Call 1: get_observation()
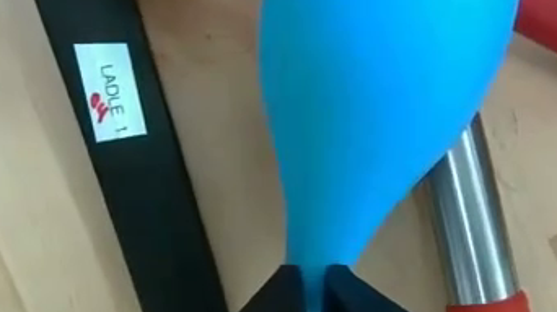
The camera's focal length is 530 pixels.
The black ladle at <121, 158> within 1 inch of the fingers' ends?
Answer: no
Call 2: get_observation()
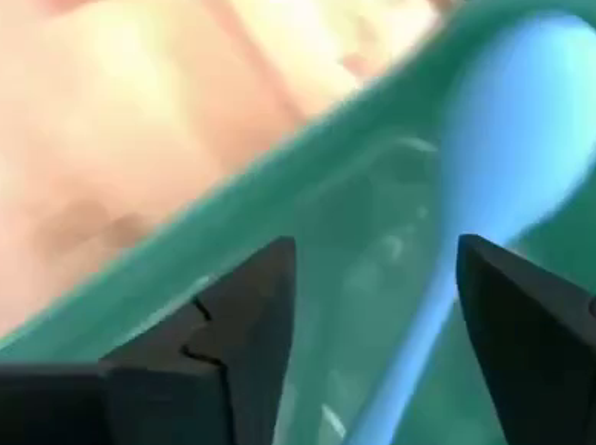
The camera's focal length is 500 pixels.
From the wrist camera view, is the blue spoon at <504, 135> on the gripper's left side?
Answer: no
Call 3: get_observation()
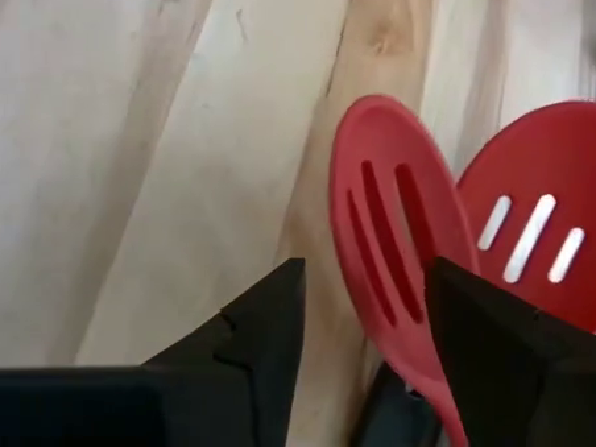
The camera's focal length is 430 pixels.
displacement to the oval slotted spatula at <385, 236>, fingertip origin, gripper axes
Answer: right 0.2 inches, then up 0.2 inches, then forward 0.6 inches
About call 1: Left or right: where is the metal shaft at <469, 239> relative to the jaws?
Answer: right
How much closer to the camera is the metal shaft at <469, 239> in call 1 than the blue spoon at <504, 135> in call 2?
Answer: 1.2 inches
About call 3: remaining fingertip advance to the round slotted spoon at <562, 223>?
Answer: 1.8 inches
